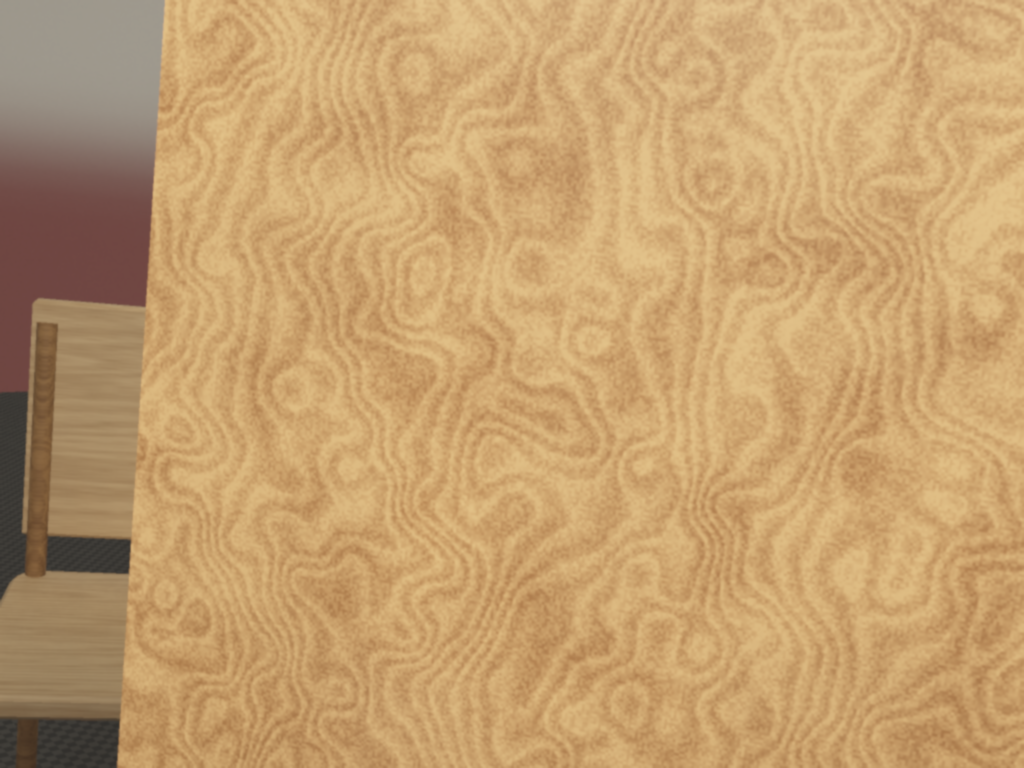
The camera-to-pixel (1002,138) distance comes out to 7 inches.
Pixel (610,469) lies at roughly 8 inches from the camera.
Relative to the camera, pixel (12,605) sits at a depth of 67 inches.
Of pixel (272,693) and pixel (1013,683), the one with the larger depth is pixel (272,693).
